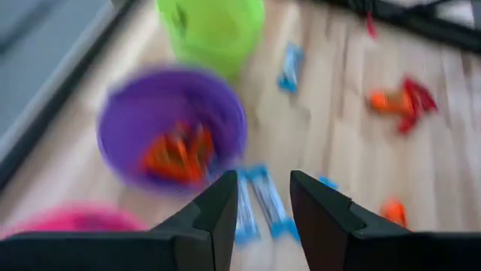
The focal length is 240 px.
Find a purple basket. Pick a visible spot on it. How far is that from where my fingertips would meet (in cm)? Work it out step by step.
Where the fingertips would meet: pixel (265, 180), depth: about 11.0 cm
Purple basket: pixel (177, 94), depth: about 30.9 cm
Forward = object depth - fingertip depth = 30.9 - 11.0 = 19.9 cm
Right of the fingertips: about -9.2 cm
Down from the fingertips: about -7.4 cm
Total distance = sqrt(forward^2 + right^2 + down^2) = sqrt(19.9^2 + (-9.2)^2 + (-7.4)^2) = 23.1 cm
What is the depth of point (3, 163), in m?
0.30
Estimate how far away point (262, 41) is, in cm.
46.3
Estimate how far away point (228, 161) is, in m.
0.24
